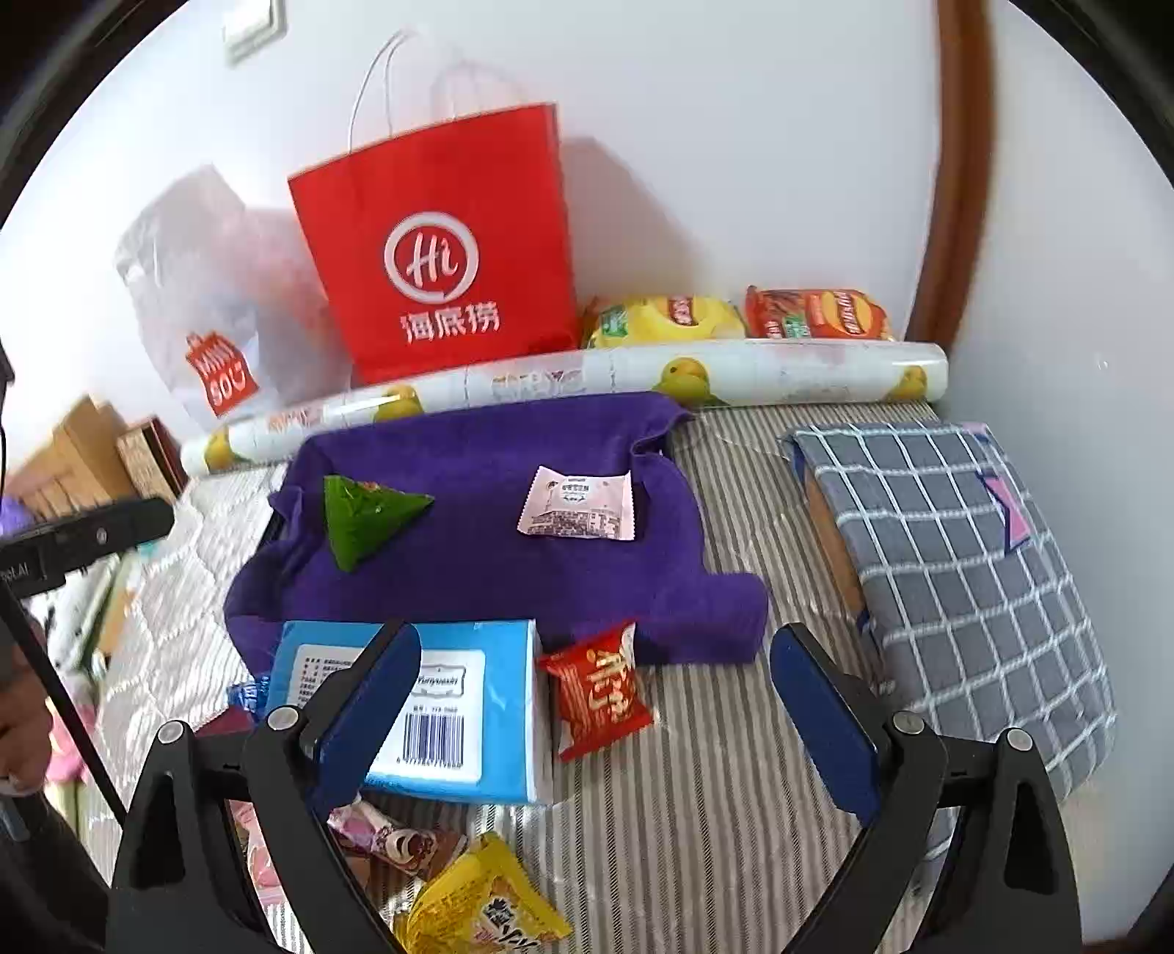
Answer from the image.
Input: The pink snowflake-crisp packet at (588, 508) length? Measure in inches.
Output: 3.0
Input: What does the pink snowflake-crisp packet at (588, 508) measure across? Measure in inches.
Output: 1.7
Input: If I'm looking through this camera, how far away is the purple fleece cloth? Measure in inches.
Output: 11.9
